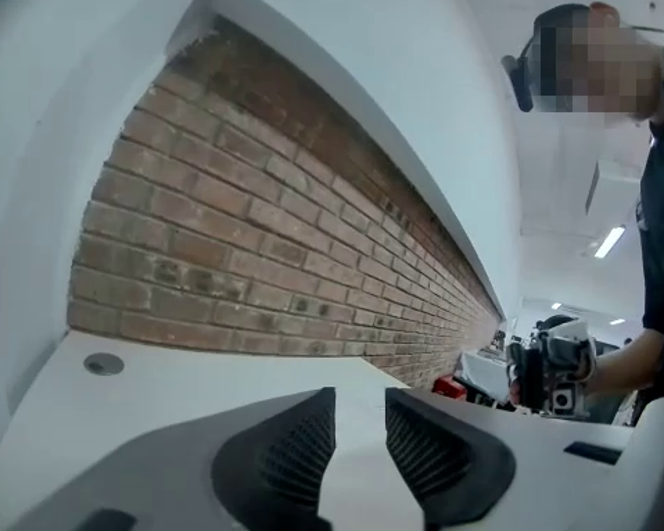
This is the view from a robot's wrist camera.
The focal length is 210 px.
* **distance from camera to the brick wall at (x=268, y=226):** 48.3 centimetres
